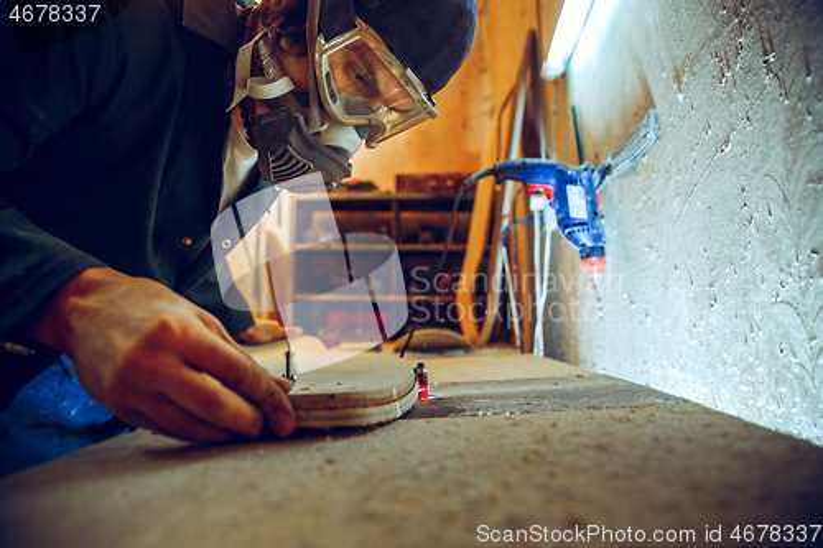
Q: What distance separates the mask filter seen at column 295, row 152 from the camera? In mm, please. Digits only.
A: 429
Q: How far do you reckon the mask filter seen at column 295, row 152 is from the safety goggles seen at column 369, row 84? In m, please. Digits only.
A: 0.099
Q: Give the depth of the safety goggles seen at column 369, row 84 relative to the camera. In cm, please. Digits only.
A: 44.6
